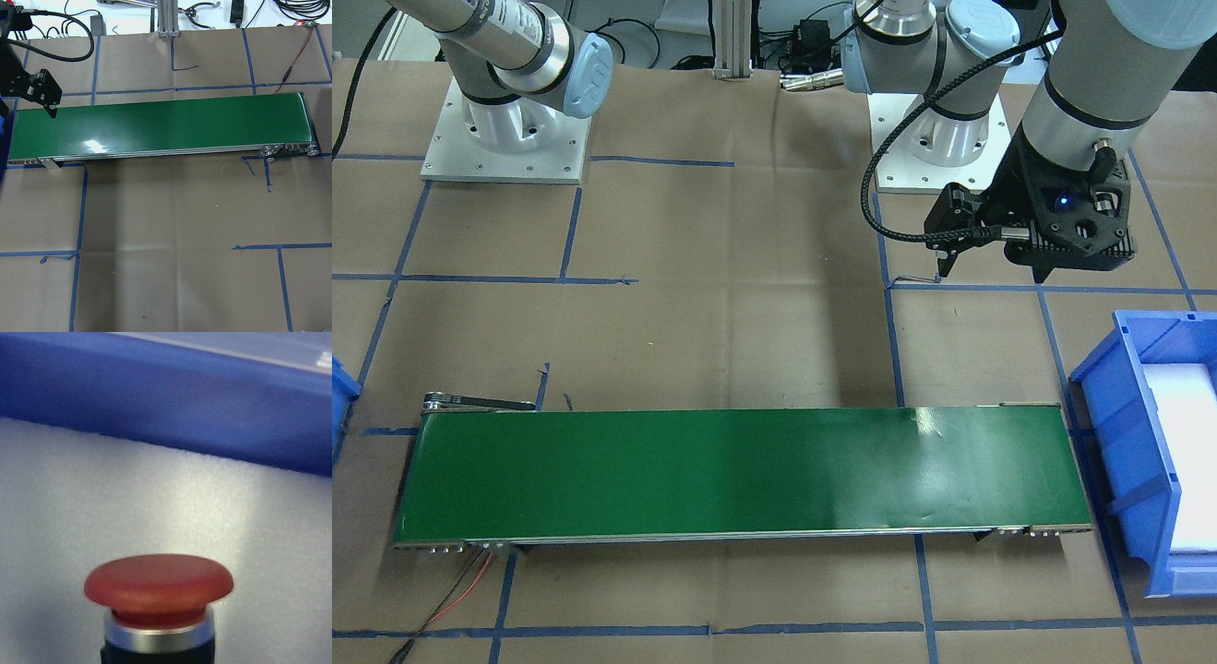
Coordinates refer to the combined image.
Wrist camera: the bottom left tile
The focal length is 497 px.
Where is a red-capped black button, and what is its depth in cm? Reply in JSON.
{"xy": [159, 584], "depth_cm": 13.1}
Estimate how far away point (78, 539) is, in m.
0.17
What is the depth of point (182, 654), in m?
0.13
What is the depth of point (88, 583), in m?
0.14
